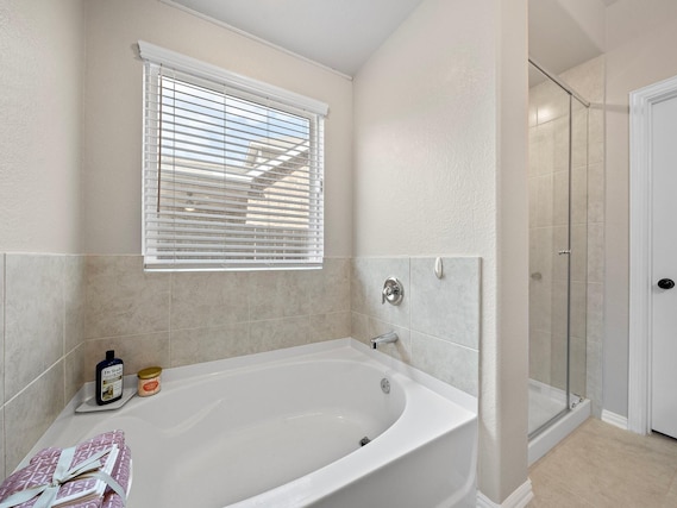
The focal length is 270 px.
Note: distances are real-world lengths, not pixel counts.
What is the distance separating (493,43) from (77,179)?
5.76ft

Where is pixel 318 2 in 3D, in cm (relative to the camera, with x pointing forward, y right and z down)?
(136, -9, -124)

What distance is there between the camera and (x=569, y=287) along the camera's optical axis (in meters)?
1.71

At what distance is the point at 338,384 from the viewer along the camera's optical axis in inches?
63.1

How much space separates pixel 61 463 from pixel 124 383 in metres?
0.69

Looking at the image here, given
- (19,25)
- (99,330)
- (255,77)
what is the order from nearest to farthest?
(19,25) < (99,330) < (255,77)

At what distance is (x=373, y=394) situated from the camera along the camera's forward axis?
1.48 m

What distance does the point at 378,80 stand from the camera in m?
1.65

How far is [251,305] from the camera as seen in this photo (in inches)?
61.5

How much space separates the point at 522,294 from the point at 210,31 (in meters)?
2.00

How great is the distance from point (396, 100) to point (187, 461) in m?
2.04

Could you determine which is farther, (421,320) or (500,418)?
(421,320)

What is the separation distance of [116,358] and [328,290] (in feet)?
3.57

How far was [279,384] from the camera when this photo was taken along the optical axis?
153 centimetres

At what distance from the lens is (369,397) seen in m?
1.49

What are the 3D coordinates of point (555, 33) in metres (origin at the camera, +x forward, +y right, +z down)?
(1.54, 1.27, -1.28)

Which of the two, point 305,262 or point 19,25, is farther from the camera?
point 305,262

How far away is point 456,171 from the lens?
1166mm

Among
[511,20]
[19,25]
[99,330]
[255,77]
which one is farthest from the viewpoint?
[255,77]

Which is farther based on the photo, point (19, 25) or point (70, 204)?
point (70, 204)

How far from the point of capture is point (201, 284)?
1.44 metres

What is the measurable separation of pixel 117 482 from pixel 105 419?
574mm

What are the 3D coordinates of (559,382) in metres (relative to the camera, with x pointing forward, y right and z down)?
(1.67, 1.41, 0.82)
